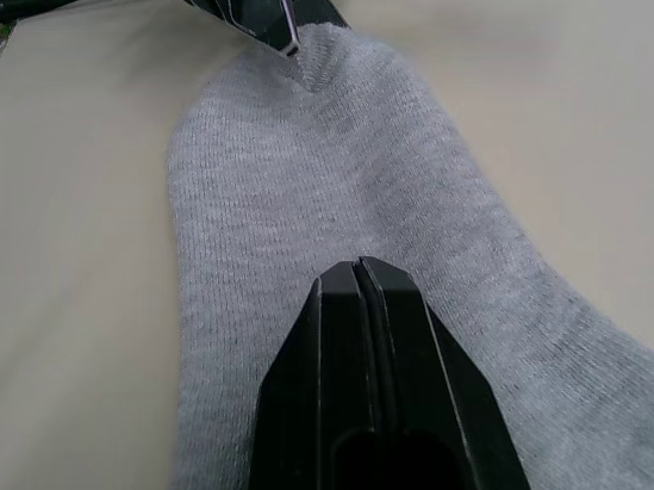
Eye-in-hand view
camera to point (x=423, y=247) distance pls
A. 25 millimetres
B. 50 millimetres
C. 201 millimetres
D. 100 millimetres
D
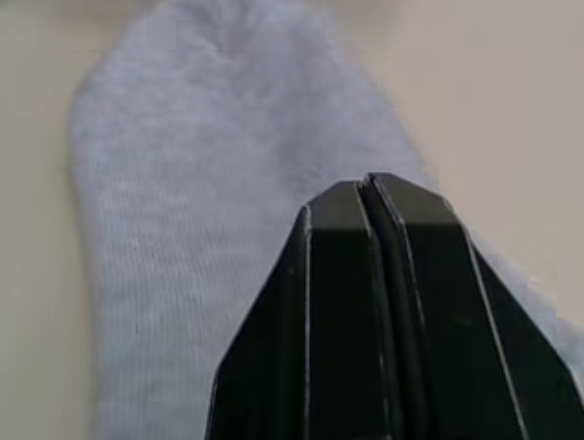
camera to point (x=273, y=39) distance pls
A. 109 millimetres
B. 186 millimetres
B
